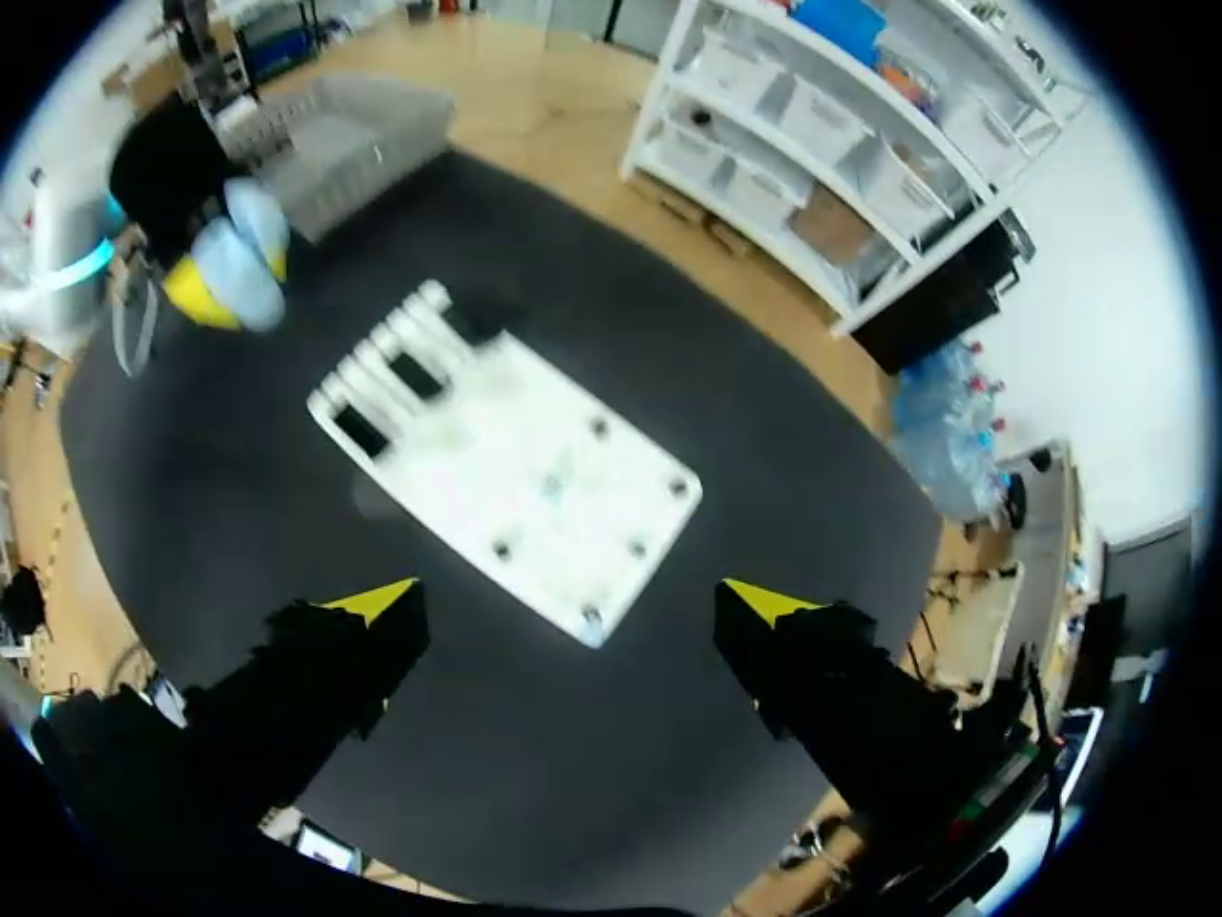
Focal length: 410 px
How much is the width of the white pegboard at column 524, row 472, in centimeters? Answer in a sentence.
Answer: The width of the white pegboard at column 524, row 472 is 15.8 cm.
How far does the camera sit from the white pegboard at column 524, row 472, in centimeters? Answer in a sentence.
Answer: The estimated depth of the white pegboard at column 524, row 472 from the camera is 30.0 cm.
